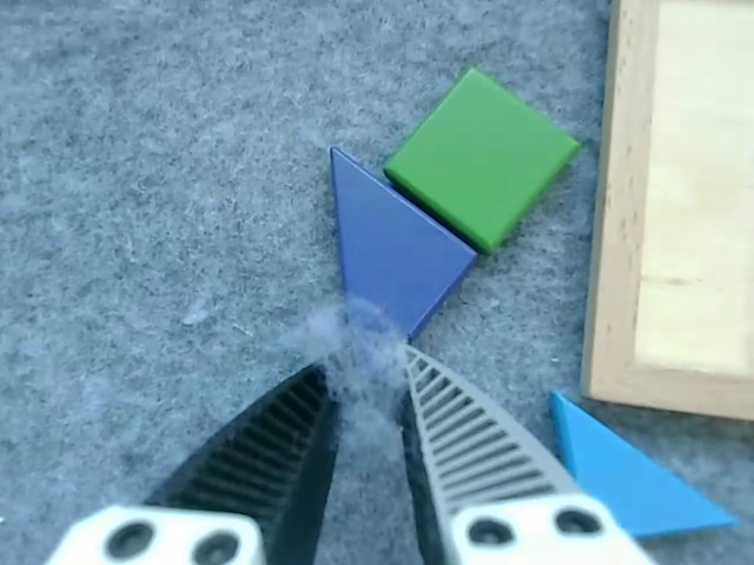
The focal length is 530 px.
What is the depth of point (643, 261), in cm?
12.5
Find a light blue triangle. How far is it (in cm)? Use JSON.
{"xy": [650, 500], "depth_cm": 11.6}
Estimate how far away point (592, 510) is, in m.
0.074
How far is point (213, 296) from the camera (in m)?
0.141
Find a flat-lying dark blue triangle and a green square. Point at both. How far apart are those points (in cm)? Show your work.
Flat-lying dark blue triangle: pixel (402, 261), depth: about 12.9 cm
Green square: pixel (485, 153), depth: about 13.0 cm
Gap in the image plane: about 3.3 cm
Depth gap = 13.0 - 12.9 = 0.1 cm
Straight-line distance = sqrt(gap in the image plane^2 + depth gap^2) = sqrt(3.3^2 + 0.1^2) = 3.3 cm
